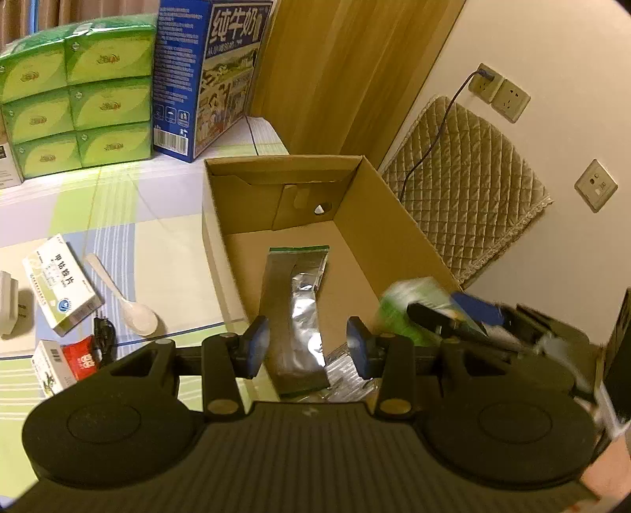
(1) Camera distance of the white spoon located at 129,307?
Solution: 28 cm
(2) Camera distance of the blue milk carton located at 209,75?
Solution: 37 cm
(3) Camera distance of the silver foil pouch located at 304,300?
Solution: 30 cm
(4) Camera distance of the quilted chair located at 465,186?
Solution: 65 cm
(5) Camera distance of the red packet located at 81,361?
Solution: 22 cm
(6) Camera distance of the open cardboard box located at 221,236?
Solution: 23 cm
